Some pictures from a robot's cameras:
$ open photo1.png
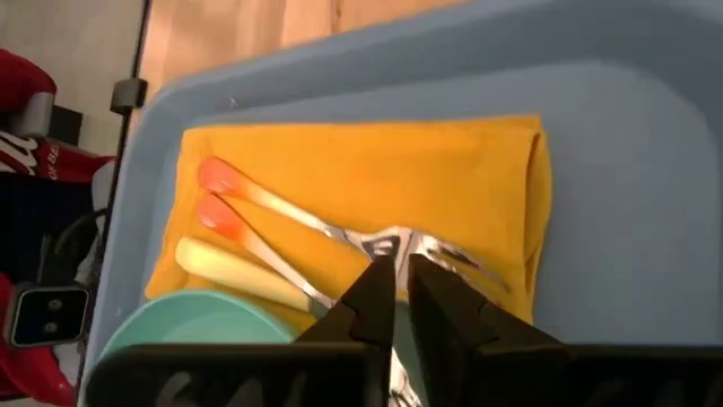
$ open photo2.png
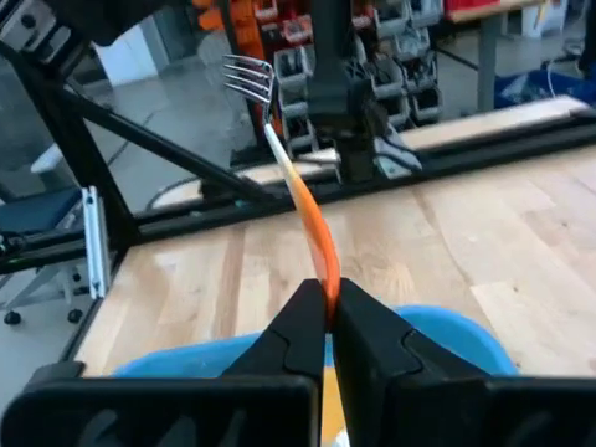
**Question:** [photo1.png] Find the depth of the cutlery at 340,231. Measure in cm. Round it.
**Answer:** approx. 17 cm

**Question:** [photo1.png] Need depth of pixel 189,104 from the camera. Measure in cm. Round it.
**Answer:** approx. 25 cm

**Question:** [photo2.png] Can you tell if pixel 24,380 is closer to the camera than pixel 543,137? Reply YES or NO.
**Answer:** NO

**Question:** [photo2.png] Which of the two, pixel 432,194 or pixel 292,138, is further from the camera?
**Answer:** pixel 292,138

